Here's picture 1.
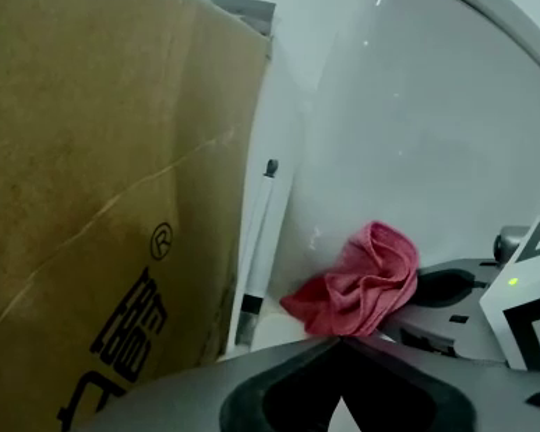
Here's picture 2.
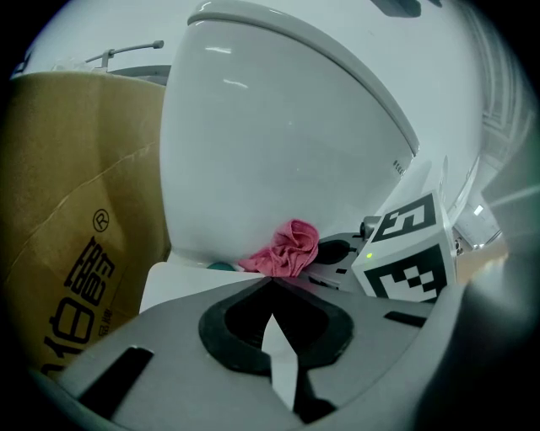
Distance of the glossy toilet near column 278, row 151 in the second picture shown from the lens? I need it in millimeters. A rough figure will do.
Looking through the camera, the glossy toilet near column 278, row 151 in the second picture shown is about 115 mm away.
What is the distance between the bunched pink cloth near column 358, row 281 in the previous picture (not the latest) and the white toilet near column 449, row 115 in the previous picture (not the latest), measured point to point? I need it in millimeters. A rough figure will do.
Taking depth into account, the bunched pink cloth near column 358, row 281 in the previous picture (not the latest) and the white toilet near column 449, row 115 in the previous picture (not the latest) are 136 mm apart.
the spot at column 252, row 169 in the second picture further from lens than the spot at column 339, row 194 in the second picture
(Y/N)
N
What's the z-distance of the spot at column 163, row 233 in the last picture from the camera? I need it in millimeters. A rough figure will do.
The spot at column 163, row 233 in the last picture sits 314 mm from the camera.
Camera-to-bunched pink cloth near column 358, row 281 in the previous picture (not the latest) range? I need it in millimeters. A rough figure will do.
The range from the camera to the bunched pink cloth near column 358, row 281 in the previous picture (not the latest) is 144 mm.
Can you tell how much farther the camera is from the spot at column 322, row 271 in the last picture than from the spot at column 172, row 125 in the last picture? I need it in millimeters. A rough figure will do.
With the spot at column 172, row 125 in the last picture set to zero depth, the spot at column 322, row 271 in the last picture sits at 48 mm.
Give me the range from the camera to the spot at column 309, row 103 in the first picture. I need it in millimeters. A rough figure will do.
From the lens, the spot at column 309, row 103 in the first picture is about 304 mm away.
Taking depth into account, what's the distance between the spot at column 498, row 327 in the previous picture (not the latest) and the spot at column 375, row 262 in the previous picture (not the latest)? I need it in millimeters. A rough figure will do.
In the real scene, the spot at column 498, row 327 in the previous picture (not the latest) and the spot at column 375, row 262 in the previous picture (not the latest) are separated by 106 mm, point to point.
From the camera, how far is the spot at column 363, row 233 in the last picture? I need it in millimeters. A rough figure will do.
The spot at column 363, row 233 in the last picture is at a depth of 118 mm.
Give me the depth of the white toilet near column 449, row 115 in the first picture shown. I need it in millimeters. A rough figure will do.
From the look of it, the white toilet near column 449, row 115 in the first picture shown is 96 mm from the camera.
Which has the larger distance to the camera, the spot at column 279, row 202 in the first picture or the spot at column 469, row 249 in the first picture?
Depth comparison of the spot at column 279, row 202 in the first picture and the spot at column 469, row 249 in the first picture: the farther is the spot at column 279, row 202 in the first picture.
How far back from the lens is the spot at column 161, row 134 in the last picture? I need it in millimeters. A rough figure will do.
In camera coordinates, the spot at column 161, row 134 in the last picture has a depth of 88 mm.
